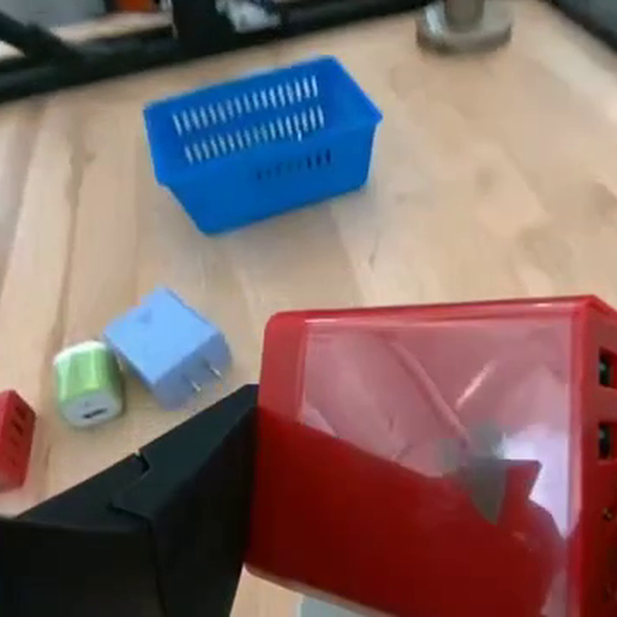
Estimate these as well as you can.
Prompt: Determine whether the light blue block at (x=163, y=340) is narrower than 1 in.
Response: no

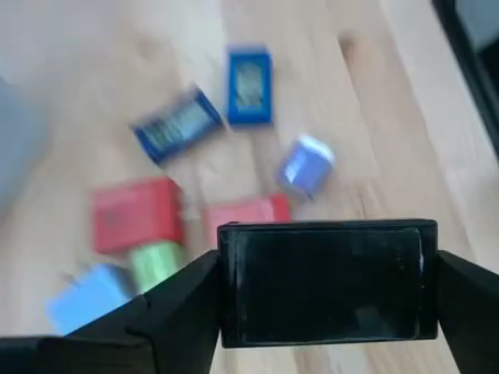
Prompt: Determine whether the red charger at (x=135, y=217) is narrower than 1 in.
Response: no

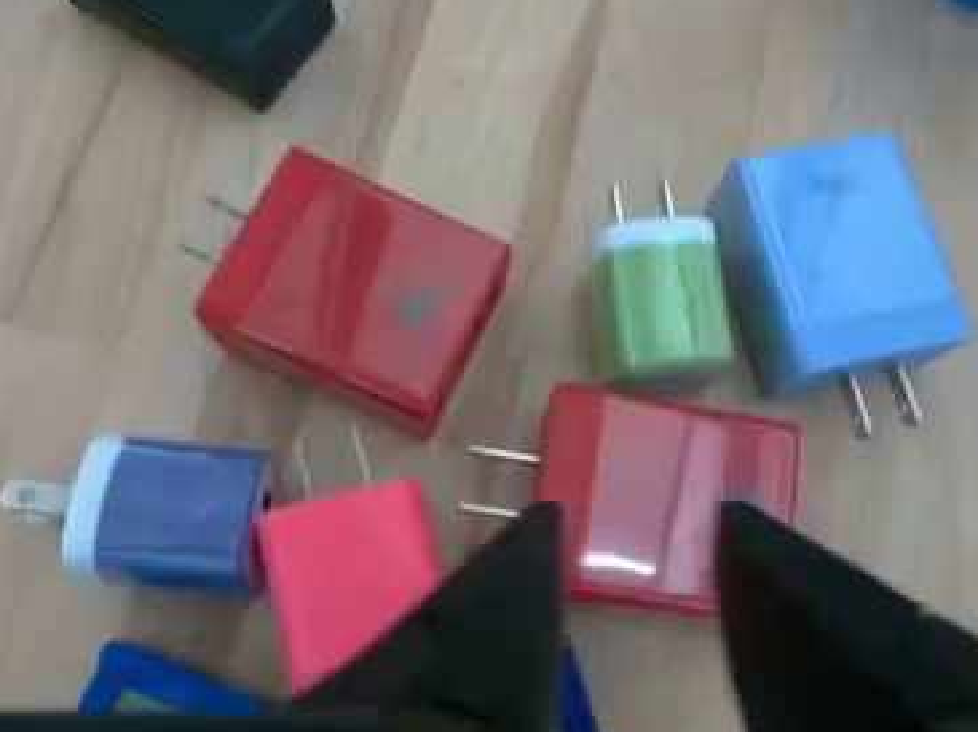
Prompt: Determine whether the red plug block at (x=355, y=280) is narrower than 1 in.
Response: no

